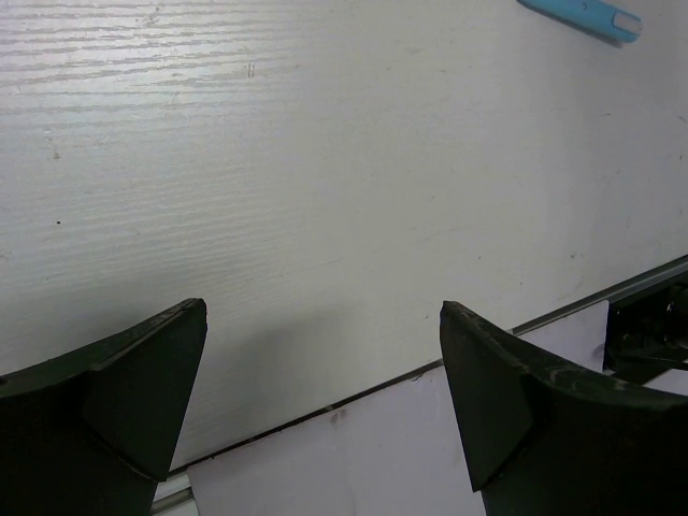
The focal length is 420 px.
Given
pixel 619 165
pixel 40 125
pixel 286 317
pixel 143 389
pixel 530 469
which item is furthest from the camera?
pixel 619 165

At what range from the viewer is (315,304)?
252mm

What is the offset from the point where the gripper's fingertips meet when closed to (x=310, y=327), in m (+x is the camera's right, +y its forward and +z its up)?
(-0.010, 0.104, -0.022)

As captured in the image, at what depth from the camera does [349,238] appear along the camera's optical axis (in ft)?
0.836

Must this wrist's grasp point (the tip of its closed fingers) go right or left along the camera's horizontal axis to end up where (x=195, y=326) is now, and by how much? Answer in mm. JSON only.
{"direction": "left", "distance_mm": 41}

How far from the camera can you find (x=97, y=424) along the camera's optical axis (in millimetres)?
84

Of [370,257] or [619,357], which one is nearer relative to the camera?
[370,257]

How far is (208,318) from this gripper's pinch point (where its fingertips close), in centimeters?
9.9

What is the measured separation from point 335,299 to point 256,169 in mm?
90

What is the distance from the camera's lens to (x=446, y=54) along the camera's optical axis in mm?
263

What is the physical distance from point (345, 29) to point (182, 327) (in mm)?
188

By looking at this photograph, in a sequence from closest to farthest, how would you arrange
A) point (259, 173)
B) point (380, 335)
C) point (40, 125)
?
point (40, 125), point (259, 173), point (380, 335)

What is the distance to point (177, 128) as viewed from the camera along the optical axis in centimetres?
20.2

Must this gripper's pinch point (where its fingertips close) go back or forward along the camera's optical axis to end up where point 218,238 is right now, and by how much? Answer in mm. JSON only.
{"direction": "forward", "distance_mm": 70}

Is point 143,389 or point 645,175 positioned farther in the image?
point 645,175

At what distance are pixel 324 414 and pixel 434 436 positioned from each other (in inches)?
3.98

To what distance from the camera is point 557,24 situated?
0.988ft

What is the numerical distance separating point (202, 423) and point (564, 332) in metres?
0.306

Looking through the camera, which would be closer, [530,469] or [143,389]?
[530,469]

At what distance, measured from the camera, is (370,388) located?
0.927ft

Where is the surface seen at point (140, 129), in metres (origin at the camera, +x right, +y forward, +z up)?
(-0.091, 0.195, 0.062)

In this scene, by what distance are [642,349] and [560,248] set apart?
0.173 metres

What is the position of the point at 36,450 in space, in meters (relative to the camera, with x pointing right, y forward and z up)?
(-0.049, 0.068, -0.031)

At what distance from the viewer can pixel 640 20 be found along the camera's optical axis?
1.067 feet

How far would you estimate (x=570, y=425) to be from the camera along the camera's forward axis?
65mm

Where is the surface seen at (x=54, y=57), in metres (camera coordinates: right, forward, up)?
(-0.118, 0.176, 0.086)

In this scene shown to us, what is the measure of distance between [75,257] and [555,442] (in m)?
0.201
